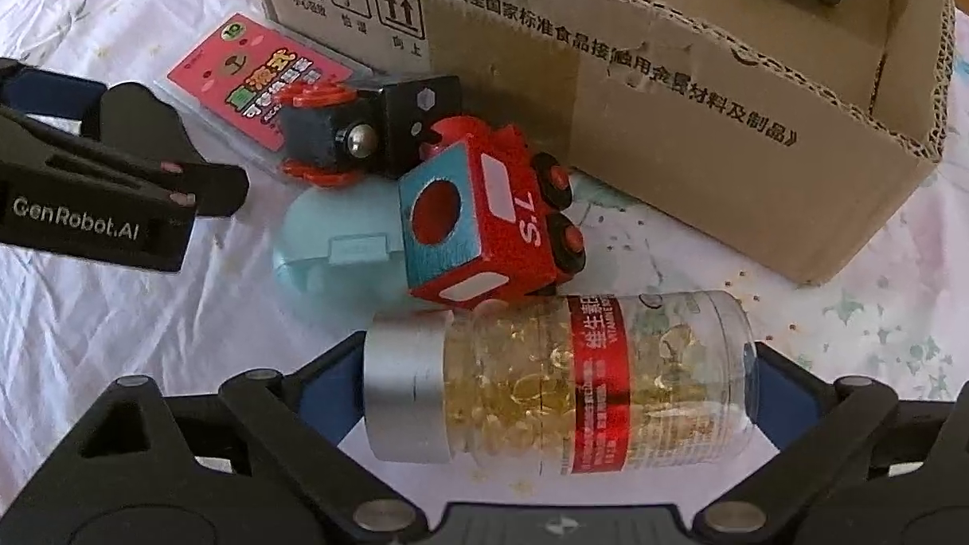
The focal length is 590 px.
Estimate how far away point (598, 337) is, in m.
0.121
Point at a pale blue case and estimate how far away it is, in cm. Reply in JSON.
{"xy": [335, 254], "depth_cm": 16.0}
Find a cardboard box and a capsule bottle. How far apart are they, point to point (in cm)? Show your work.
Cardboard box: pixel (662, 83), depth ≈ 15.1 cm
Capsule bottle: pixel (558, 390), depth ≈ 11.5 cm
Gap across the image ≈ 7.4 cm
Depth gap = 15.1 - 11.5 = 3.6 cm
Total distance = sqrt(gap across the image^2 + depth gap^2) = sqrt(7.4^2 + 3.6^2) = 8.2 cm
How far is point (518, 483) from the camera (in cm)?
15.2
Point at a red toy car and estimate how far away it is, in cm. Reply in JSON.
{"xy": [494, 230], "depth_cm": 13.9}
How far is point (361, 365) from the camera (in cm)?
12.0
